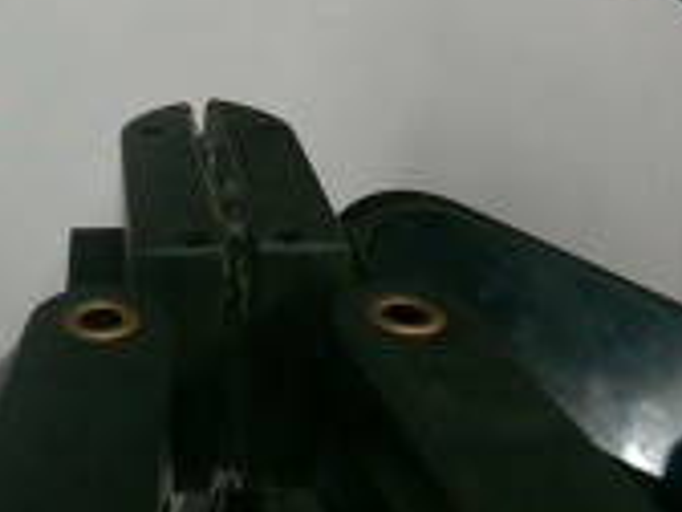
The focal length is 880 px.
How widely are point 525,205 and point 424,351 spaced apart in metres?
0.234

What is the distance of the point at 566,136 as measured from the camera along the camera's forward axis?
33.3cm

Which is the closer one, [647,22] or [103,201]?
[103,201]

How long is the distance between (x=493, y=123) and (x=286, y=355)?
243 mm

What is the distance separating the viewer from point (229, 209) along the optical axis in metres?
0.095

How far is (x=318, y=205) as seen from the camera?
93 mm

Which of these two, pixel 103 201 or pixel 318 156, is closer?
pixel 103 201

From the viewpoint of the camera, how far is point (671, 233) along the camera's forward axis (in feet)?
1.092

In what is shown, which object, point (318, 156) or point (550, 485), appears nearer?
point (550, 485)

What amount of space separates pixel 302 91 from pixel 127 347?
0.215 meters

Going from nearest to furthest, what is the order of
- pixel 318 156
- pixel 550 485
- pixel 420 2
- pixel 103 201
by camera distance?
pixel 550 485 → pixel 103 201 → pixel 318 156 → pixel 420 2

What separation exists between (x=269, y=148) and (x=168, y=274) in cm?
2.8

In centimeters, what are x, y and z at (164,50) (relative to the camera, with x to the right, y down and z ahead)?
(-5.2, -6.1, 25.6)

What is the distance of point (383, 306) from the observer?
0.269 ft

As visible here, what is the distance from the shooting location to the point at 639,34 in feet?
1.297

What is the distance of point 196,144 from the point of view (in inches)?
4.18

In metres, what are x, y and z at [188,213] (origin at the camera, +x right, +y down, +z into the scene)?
(-0.016, -0.004, 0.089)

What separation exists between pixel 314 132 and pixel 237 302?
0.621 feet

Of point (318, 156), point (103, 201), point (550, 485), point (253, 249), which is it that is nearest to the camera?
point (550, 485)

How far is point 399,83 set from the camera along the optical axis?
305 mm

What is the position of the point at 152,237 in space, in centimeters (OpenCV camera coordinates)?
(-1.8, -0.2, 8.4)

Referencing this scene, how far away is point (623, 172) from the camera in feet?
1.109
